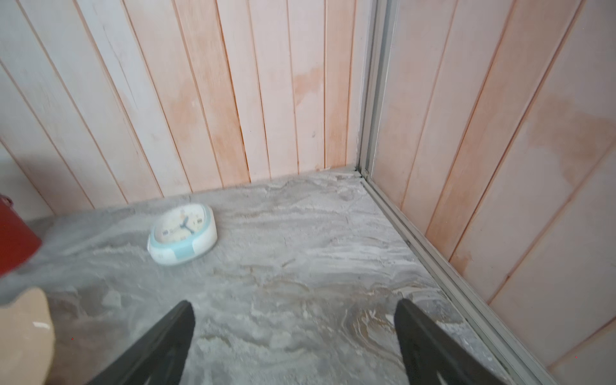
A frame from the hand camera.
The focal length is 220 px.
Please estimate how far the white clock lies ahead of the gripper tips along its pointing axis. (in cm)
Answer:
Approx. 19.8 centimeters.
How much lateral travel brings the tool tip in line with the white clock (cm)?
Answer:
Left by 16.2 centimeters.
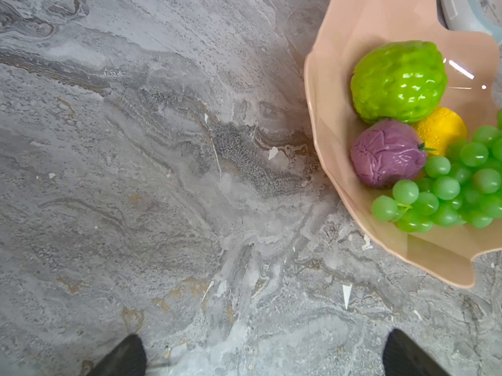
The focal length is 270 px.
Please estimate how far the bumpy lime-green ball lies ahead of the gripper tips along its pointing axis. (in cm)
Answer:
Approx. 16.4 centimeters.
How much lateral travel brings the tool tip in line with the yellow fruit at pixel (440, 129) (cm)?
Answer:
Right by 16.1 centimeters.
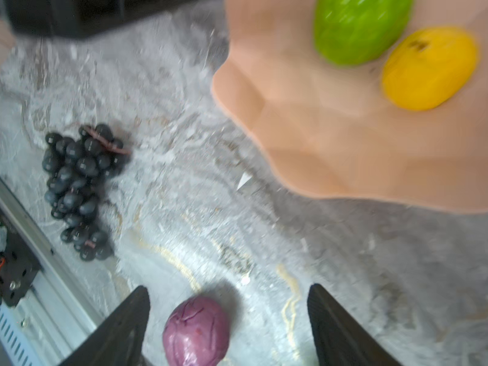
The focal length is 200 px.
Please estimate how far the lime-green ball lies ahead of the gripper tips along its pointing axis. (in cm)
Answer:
Approx. 11.9 centimeters.
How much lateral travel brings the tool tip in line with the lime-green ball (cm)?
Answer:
Right by 9.9 centimeters.
